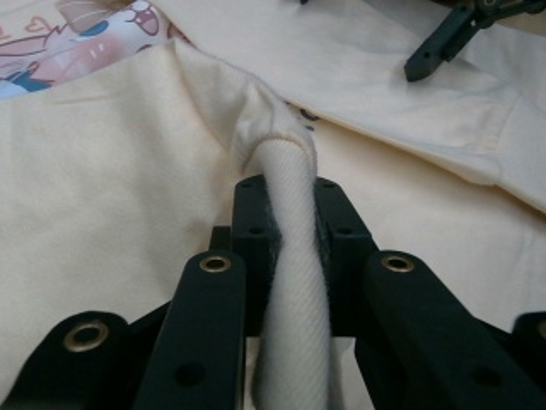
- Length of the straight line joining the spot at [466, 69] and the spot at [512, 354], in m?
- 0.197 meters.
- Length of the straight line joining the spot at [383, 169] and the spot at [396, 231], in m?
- 0.032 meters.
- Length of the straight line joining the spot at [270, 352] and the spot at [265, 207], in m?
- 0.035 meters.
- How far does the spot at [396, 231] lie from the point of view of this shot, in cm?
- 17.2 centimeters.
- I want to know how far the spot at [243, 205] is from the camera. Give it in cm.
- 9.4 centimeters.
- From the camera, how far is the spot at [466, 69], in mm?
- 215 millimeters.
